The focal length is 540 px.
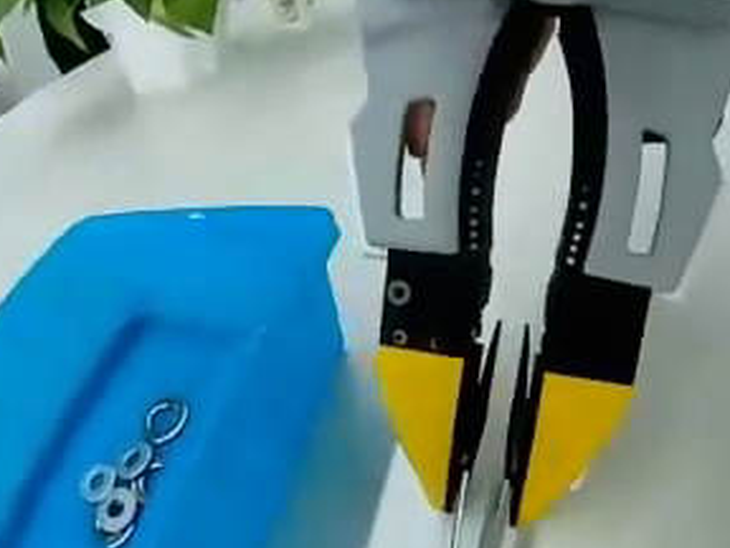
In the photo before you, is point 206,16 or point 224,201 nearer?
point 224,201

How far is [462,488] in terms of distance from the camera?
0.135m

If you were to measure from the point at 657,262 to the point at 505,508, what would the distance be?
7.8 centimetres

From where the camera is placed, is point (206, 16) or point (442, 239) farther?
point (206, 16)

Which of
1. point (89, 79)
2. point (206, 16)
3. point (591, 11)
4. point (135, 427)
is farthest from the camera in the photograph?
point (89, 79)

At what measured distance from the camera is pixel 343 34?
2.013 ft

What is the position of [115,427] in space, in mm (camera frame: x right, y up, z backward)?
(-94, -52, -176)

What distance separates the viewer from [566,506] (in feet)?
0.417

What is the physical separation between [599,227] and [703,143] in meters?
0.030

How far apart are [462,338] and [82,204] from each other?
336 millimetres

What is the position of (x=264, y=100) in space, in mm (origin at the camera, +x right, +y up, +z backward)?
(-89, 150, -440)

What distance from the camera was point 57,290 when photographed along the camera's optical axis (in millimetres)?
187

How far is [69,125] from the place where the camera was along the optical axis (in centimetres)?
56.1

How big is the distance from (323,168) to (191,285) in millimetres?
134

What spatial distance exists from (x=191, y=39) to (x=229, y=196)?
335 mm

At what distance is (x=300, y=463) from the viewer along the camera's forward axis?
155 millimetres

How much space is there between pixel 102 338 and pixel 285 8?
23.70 inches

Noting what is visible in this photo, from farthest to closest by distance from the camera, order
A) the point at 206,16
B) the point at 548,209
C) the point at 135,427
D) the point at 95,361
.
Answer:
the point at 206,16
the point at 548,209
the point at 95,361
the point at 135,427

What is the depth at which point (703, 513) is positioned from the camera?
115mm

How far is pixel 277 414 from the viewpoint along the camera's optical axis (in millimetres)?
141

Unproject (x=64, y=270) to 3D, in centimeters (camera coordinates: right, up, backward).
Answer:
(-12.0, 0.6, -19.0)

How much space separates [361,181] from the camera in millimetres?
119

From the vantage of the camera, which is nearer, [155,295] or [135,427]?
[135,427]
